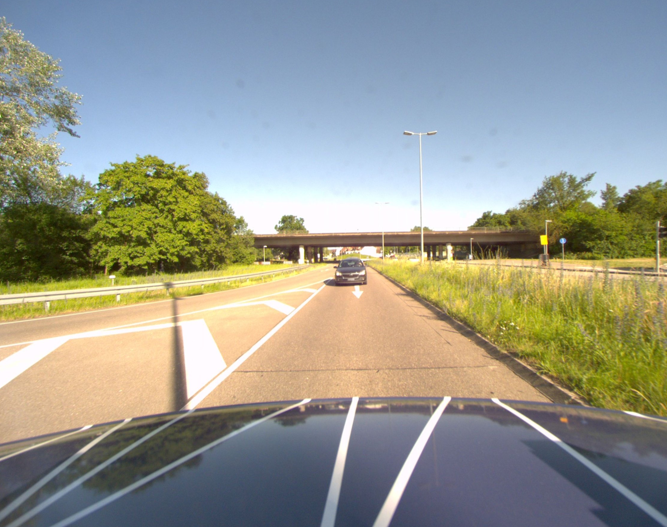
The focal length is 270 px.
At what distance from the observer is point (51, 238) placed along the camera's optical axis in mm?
27508

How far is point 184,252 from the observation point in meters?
24.9

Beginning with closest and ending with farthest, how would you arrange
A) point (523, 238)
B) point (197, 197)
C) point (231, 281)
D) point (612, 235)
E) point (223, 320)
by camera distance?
1. point (223, 320)
2. point (231, 281)
3. point (197, 197)
4. point (612, 235)
5. point (523, 238)

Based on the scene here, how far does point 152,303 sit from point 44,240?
926 inches

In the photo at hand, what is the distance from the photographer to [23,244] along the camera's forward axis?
82.6 ft

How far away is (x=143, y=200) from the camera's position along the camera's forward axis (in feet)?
88.5

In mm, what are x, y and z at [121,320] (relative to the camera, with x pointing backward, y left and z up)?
(-9101, 6527, -1792)

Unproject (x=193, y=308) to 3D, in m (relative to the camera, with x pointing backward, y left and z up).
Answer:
(-10.90, 5.28, -1.70)

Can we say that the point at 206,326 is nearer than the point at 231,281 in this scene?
Yes

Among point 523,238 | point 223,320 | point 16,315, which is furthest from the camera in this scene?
point 523,238

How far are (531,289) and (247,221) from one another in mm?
57770

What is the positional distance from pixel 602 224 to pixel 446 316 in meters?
54.8

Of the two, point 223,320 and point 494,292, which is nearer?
point 494,292

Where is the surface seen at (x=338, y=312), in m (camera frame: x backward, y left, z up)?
(-8.25, -0.20, -1.48)

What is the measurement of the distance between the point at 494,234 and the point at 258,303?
61.1m

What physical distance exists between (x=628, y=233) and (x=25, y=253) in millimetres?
79760

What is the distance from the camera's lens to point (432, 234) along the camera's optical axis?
58.4m

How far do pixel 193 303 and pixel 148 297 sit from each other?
250 centimetres

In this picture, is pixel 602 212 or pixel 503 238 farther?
pixel 503 238

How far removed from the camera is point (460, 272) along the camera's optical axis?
10.1m

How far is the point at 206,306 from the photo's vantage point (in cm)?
1104

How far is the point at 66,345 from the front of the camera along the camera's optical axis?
250 inches

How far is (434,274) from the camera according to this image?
479 inches
